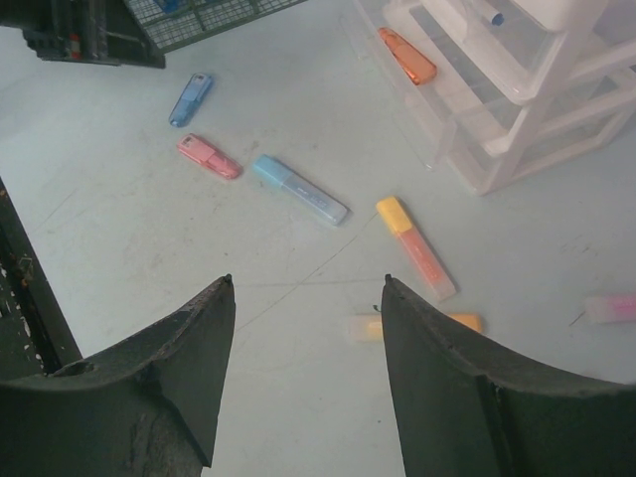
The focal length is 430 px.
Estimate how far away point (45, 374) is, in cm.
39.7
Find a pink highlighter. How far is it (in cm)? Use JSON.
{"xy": [192, 146], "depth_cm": 49.4}
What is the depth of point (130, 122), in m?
0.537
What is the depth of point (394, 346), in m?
0.127
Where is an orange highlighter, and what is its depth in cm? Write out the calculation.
Position in the image: (388, 206)
Opposite edges: (383, 199), (448, 296)
Apparent size = sqrt((448 - 383)^2 + (296 - 199)^2) = 117 px
Actual size: about 11.4 cm
Depth = focal length * actual size / apparent size = 430 * 11.4 / 117 = 41.9 cm
